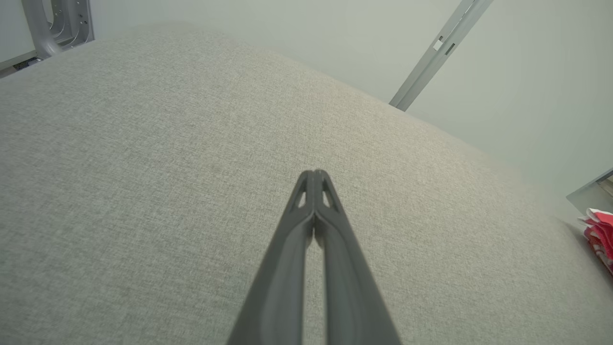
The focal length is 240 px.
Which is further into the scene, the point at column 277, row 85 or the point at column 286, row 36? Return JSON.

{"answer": "point at column 286, row 36"}

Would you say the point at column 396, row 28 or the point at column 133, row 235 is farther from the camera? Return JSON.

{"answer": "point at column 396, row 28"}

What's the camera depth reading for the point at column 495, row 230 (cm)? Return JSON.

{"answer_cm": 28.5}

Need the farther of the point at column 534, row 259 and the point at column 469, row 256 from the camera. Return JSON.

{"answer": "point at column 534, row 259"}

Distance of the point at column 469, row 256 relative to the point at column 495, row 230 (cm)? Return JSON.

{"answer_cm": 8.2}

